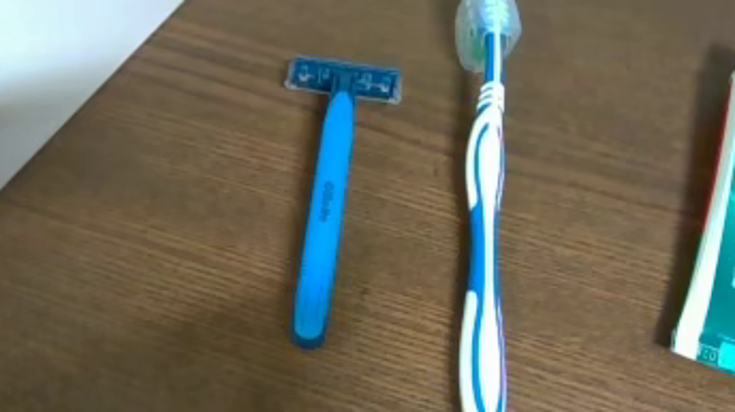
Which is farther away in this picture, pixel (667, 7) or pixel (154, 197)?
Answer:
pixel (667, 7)
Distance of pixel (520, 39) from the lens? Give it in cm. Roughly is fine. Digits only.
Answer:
30
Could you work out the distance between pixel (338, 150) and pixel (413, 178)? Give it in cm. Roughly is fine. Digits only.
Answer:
3
